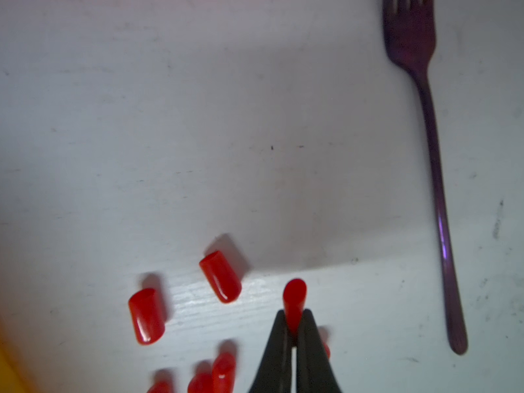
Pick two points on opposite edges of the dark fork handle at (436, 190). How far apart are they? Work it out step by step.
Real span: about 15.2 cm
Endpoints: (420, 77), (460, 354)
Span in the image = sqrt((460 - 420)^2 + (354 - 77)^2) = 280 px
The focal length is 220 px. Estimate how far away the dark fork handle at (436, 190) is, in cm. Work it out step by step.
Depth = focal length * real span / span in the image = 220 * 15.2 / 280 = 11.9 cm
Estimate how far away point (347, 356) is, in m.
0.13
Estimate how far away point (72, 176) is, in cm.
9.4
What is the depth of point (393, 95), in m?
0.10
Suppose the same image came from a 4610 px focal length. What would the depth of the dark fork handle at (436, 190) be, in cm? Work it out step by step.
Depth = focal length * real span / span in the image = 4610 * 15.2 / 280 = 250.3 cm
